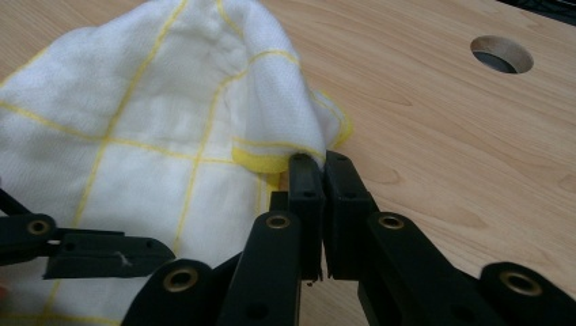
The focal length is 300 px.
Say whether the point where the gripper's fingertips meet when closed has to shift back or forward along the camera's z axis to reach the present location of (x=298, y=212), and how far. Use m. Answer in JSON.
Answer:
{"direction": "back", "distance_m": 0.035}

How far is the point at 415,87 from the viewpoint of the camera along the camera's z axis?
0.720 feet

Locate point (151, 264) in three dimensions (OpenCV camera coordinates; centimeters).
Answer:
(-4.5, 3.4, 9.8)

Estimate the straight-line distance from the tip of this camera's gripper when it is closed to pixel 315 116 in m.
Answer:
0.025

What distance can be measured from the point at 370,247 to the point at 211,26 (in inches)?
5.07

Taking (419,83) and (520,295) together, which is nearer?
(520,295)

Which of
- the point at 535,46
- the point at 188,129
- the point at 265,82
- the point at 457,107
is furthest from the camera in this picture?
the point at 535,46

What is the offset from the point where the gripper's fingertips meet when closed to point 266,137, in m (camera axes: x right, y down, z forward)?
(-0.017, -0.017, 0.009)

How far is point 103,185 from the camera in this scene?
137 mm

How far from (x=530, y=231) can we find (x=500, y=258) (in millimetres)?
27

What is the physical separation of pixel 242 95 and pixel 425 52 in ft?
0.558

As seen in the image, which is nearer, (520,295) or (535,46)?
(520,295)

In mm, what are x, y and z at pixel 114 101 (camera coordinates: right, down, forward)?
(-79, -28, 135)

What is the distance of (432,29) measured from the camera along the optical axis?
0.262 metres

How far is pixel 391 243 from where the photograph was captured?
63 millimetres

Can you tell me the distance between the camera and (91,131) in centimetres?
13.2

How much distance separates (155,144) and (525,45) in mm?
308

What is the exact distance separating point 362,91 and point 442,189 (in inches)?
3.44

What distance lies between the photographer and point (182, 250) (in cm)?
12.9

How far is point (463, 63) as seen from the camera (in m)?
0.238

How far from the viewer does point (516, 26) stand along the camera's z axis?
26.9 centimetres

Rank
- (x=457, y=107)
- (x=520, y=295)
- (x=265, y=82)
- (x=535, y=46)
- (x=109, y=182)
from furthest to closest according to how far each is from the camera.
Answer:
1. (x=535, y=46)
2. (x=457, y=107)
3. (x=109, y=182)
4. (x=265, y=82)
5. (x=520, y=295)

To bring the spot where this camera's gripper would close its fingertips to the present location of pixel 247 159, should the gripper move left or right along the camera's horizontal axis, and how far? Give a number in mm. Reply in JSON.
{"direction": "left", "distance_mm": 29}

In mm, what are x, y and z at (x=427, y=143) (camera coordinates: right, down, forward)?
(91, -13, 192)

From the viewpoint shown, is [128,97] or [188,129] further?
[188,129]

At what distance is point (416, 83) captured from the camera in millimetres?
222

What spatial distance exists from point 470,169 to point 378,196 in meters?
0.065
